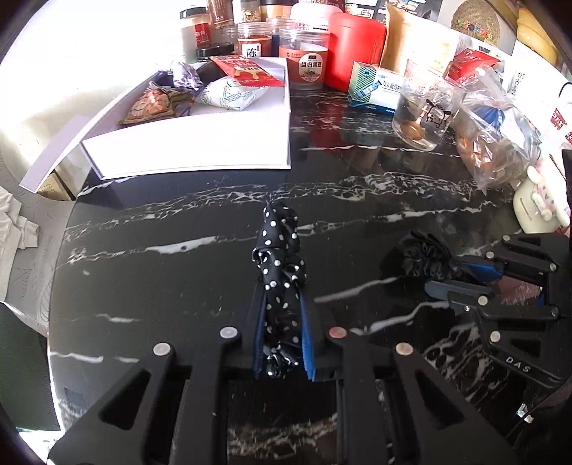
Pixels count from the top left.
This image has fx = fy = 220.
Which one is farther, camera-wise: the red canister at pixel (354, 50) or the open white box at pixel (200, 143)?

The red canister

Which one is farther, camera-wise: the spoon at pixel (412, 130) or the medicine box at pixel (375, 88)?

The medicine box

Which one is farther, camera-wise: the spot at pixel (97, 208) or the black polka-dot scrunchie at pixel (281, 247)?

The spot at pixel (97, 208)

Which one is farther, camera-wise: the black marble table at pixel (179, 258) or the spot at pixel (229, 338)?

The black marble table at pixel (179, 258)

